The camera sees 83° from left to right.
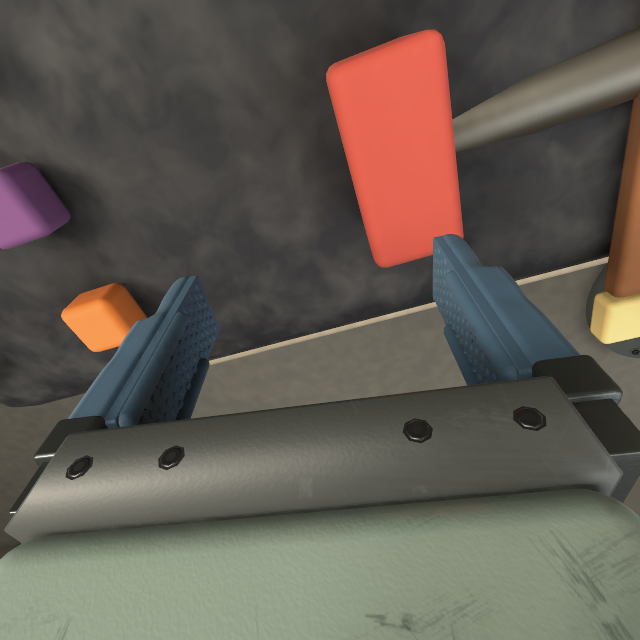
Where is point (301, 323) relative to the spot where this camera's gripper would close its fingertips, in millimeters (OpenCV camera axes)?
(-18, 18, 220)

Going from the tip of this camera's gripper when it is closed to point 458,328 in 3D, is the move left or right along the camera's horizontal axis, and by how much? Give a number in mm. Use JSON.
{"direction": "right", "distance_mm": 48}

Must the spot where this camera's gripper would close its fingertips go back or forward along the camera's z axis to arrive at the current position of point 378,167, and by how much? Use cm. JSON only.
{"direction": "forward", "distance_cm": 5.3}

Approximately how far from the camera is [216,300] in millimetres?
352

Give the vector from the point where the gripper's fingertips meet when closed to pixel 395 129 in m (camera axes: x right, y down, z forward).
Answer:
(0.041, -0.088, 0.041)

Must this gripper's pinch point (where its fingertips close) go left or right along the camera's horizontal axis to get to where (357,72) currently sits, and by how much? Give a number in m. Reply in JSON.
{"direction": "right", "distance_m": 0.020}

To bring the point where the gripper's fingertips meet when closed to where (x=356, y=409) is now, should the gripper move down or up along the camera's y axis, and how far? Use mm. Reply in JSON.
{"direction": "down", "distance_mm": 31}

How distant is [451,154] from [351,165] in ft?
0.18

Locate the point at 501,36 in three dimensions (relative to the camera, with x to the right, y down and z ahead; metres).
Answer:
(0.118, -0.184, 0.235)

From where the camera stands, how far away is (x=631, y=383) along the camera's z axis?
1.25m

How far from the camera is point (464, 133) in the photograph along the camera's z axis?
26.4 centimetres

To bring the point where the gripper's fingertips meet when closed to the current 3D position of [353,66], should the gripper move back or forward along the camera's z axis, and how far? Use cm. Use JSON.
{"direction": "forward", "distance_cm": 2.7}

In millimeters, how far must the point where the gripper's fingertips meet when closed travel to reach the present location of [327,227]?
169

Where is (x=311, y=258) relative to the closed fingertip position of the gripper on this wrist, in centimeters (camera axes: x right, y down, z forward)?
(-0.7, -4.1, 17.3)

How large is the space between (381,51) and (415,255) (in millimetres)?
113

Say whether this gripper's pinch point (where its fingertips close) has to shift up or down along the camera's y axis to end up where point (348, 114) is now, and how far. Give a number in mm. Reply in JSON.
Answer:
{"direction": "up", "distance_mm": 94}

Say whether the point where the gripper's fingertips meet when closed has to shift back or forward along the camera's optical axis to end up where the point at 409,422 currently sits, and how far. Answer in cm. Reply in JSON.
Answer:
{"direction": "back", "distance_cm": 9.1}

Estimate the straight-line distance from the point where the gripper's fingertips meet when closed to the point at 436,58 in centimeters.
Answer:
12.9

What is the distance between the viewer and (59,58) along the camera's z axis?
0.24 meters

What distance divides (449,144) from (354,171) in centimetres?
5.3
